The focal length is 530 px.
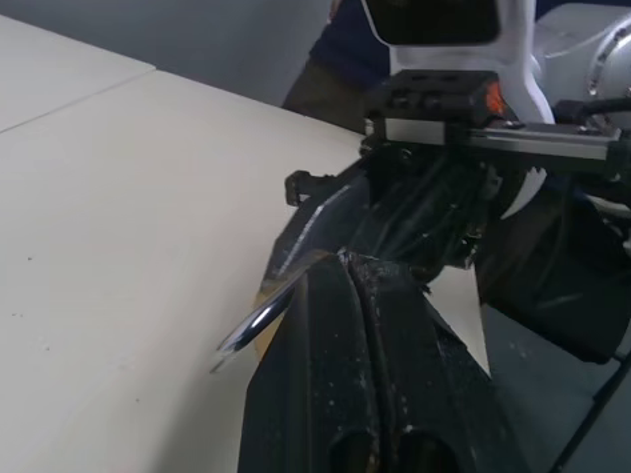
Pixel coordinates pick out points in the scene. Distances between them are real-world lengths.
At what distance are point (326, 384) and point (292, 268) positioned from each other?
0.156 ft

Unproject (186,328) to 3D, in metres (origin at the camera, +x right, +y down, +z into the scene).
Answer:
(-0.059, 0.042, 0.241)

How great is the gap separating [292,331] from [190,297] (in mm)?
196

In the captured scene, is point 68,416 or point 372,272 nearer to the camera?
point 372,272

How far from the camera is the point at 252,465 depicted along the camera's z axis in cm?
6.0

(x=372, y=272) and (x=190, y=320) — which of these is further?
(x=190, y=320)

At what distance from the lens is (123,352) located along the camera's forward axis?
21.9 centimetres

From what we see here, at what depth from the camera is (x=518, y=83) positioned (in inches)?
6.19

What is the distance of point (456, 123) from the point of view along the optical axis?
0.140m

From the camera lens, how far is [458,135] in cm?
14.1

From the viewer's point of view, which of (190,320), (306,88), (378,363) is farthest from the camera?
(306,88)

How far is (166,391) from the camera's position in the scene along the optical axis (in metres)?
0.210

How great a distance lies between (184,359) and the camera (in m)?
0.225

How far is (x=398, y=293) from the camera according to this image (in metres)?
0.077

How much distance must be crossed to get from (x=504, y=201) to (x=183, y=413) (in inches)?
5.55

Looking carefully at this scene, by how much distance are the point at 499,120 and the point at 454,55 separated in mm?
24

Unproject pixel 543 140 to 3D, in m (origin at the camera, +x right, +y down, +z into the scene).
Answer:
(0.056, -0.024, 0.129)

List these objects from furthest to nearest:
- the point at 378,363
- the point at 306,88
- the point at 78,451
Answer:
the point at 306,88
the point at 78,451
the point at 378,363

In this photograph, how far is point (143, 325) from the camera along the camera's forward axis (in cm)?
23.4

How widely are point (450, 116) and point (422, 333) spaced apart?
0.086m

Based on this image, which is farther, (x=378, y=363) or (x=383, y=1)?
(x=383, y=1)

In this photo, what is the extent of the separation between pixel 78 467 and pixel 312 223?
124 millimetres

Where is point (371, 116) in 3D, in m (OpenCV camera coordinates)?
(0.017, -0.036, 0.157)
